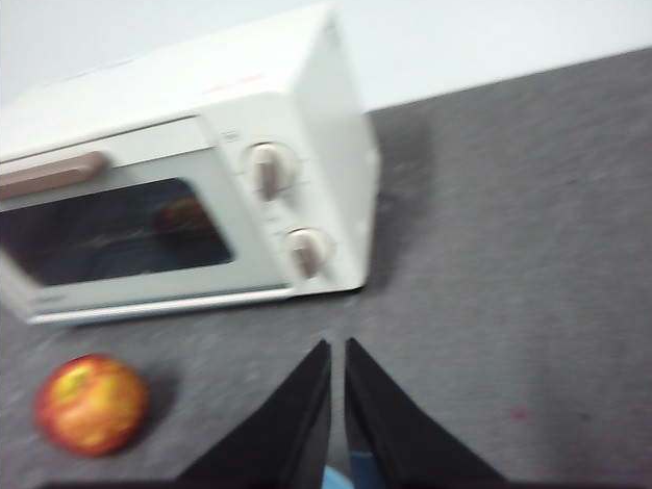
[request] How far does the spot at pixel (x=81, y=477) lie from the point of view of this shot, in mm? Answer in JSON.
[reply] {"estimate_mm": 362}
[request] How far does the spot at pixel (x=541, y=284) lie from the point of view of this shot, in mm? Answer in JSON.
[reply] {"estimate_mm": 373}
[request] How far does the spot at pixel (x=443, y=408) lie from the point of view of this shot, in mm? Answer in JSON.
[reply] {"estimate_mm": 317}
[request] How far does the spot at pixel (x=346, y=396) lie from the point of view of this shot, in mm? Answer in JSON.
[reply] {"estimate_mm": 108}
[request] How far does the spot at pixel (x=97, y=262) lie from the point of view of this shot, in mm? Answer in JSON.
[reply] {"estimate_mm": 428}
